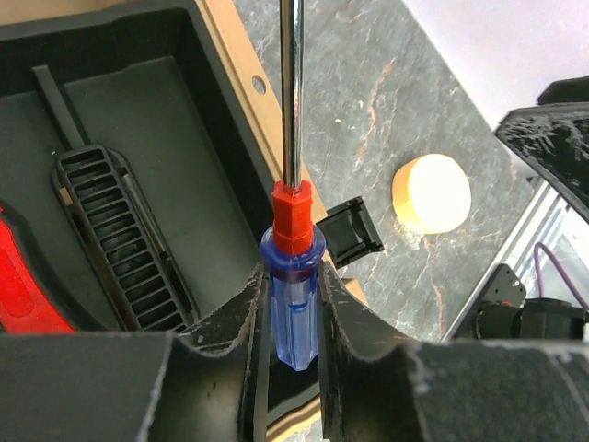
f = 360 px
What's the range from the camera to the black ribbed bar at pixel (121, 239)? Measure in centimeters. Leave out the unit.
20.6
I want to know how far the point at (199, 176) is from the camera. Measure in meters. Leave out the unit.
0.270
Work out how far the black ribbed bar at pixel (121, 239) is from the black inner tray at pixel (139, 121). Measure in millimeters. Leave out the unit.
99
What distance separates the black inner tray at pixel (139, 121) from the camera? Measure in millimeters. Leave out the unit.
258
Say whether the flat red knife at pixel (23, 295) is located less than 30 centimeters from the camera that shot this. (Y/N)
Y
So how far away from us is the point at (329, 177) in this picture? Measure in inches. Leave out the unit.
18.3
